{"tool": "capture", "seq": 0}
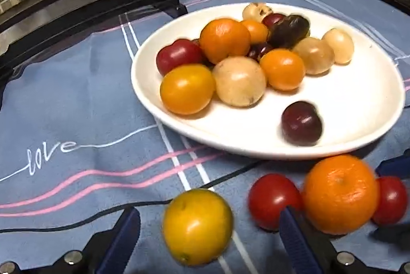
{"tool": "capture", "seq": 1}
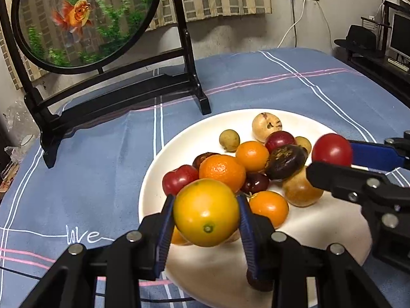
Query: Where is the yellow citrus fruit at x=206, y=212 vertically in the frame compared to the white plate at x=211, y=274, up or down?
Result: Up.
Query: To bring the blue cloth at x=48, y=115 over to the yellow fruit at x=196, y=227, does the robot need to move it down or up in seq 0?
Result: Down.
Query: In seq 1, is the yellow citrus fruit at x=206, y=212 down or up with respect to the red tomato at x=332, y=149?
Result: Down.
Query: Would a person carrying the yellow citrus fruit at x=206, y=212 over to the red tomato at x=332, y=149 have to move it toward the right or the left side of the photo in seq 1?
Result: Right.
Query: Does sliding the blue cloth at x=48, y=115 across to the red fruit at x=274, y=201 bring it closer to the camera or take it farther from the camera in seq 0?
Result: Closer.
